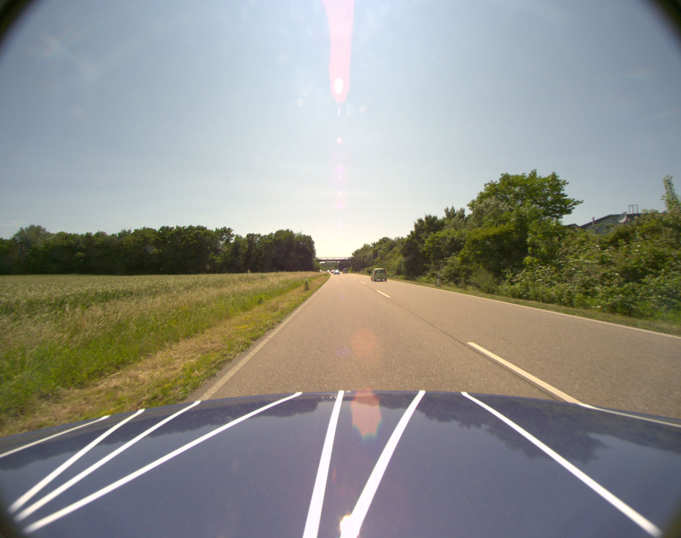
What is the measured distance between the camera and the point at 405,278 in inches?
1286

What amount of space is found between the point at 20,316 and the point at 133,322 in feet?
7.78

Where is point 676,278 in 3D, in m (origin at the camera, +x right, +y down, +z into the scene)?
(10.22, 0.21, 7.30)

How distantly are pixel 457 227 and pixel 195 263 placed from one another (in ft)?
258

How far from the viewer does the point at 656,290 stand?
24.7 ft

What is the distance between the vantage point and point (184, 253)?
76.2m

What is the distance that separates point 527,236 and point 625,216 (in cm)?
3562

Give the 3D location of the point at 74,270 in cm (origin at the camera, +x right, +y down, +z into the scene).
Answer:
(-8886, -40, 7942)

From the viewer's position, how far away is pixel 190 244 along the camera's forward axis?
2992 inches

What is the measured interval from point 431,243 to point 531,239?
13.0m

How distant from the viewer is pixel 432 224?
30451 mm

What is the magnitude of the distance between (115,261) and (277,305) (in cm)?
9791

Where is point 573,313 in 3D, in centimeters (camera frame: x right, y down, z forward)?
(752, 137, 776)

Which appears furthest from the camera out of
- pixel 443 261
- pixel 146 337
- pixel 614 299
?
pixel 443 261

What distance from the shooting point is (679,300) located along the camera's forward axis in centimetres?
694

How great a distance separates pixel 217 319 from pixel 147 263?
94.1m

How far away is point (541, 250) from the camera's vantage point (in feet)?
46.3

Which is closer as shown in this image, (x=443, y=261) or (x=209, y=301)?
(x=209, y=301)

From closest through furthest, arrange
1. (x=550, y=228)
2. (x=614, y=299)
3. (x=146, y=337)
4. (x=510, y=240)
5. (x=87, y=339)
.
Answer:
(x=87, y=339) → (x=146, y=337) → (x=614, y=299) → (x=550, y=228) → (x=510, y=240)

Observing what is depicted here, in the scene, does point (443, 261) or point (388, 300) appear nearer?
point (388, 300)

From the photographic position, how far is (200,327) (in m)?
6.66

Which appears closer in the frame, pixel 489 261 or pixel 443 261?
pixel 489 261

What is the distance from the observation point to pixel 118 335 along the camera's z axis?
19.3ft
